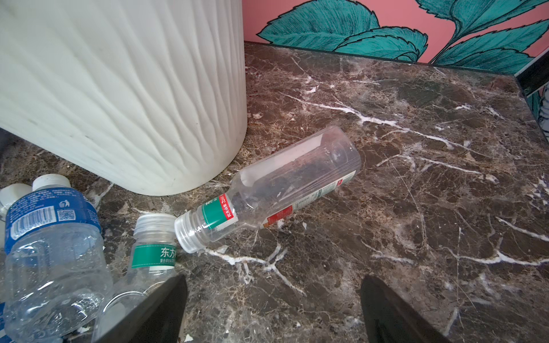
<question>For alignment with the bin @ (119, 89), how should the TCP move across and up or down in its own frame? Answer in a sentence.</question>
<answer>The alignment correction needed for the bin @ (119, 89) in the gripper frame is 8.8 cm to the left and 8.0 cm up.</answer>
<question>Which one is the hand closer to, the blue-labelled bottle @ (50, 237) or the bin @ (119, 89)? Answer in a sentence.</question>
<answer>The bin is the closer one.</answer>
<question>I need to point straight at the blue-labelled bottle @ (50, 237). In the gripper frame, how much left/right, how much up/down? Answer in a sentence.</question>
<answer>You'd move 19.0 cm to the left and 3.1 cm down.</answer>
